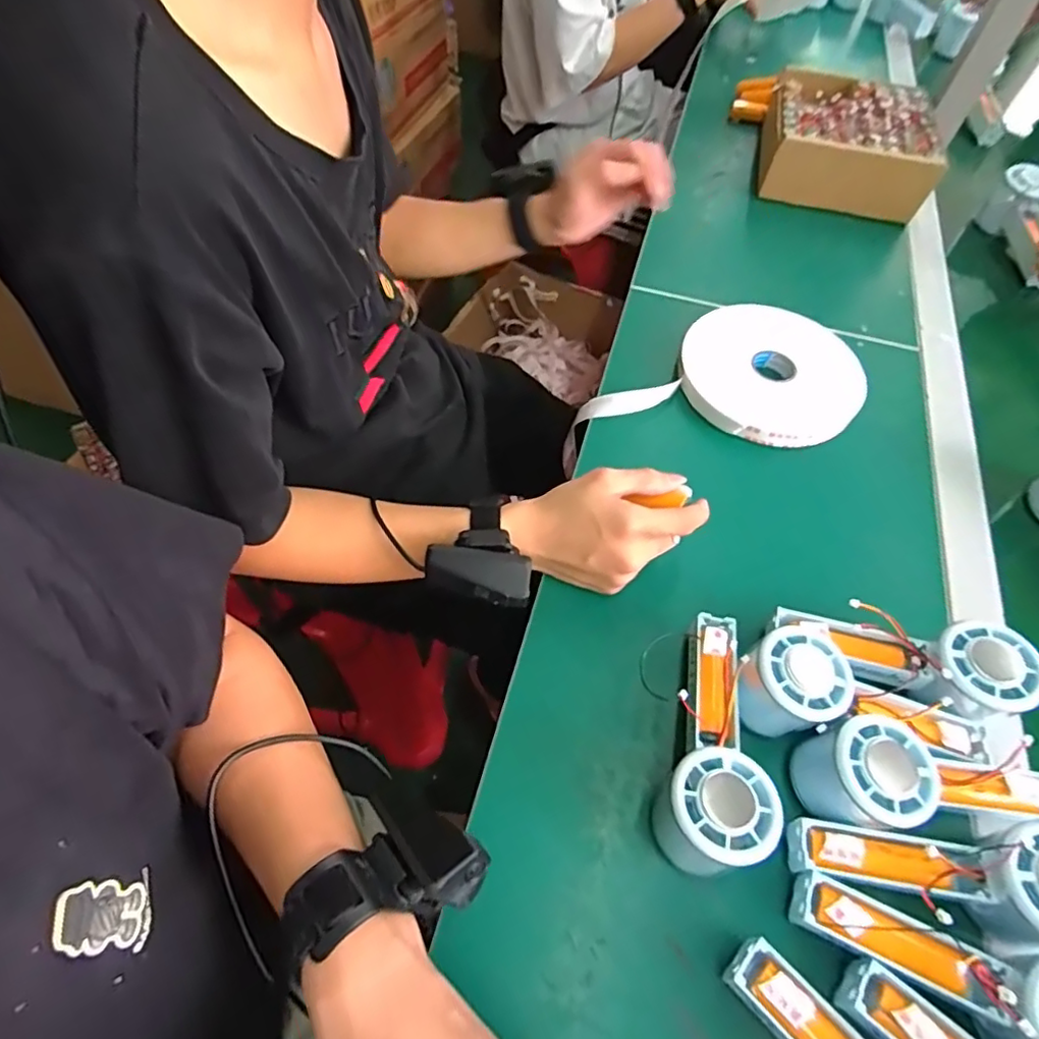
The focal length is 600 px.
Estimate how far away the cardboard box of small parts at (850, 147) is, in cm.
74.1
